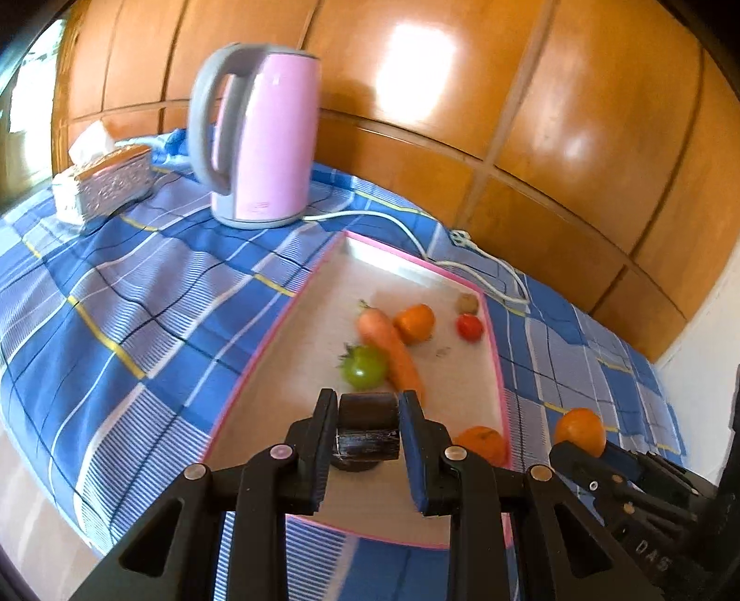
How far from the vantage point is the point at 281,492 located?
62 millimetres

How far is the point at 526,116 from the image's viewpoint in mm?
362

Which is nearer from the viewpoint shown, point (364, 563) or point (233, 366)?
point (364, 563)

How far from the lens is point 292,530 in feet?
0.384

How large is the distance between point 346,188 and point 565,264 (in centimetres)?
45.8

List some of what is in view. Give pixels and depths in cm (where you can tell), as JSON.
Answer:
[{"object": "pink-rimmed tray", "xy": [313, 351], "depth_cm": 22.3}, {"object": "red tomato", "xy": [469, 327], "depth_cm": 29.3}, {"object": "pink kettle", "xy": [261, 136], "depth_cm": 27.3}, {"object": "tissue box", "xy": [107, 181]}, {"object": "carrot", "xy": [392, 351], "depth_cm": 22.1}, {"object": "green tomato", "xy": [363, 367], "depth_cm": 19.4}]

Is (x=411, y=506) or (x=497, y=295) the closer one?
(x=411, y=506)

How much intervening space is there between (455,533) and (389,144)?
52.6cm

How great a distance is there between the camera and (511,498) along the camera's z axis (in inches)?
2.34

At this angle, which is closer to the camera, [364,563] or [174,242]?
[364,563]

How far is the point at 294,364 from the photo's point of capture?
0.677 feet

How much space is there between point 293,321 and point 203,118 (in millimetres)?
224

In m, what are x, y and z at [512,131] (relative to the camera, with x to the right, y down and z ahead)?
(0.243, -0.296, 0.387)

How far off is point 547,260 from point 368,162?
39.5 centimetres

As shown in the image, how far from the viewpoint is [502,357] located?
0.997ft

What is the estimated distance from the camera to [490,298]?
380 millimetres

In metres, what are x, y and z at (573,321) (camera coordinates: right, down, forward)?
(0.372, 0.032, 0.429)

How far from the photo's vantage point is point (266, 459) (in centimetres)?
7.0
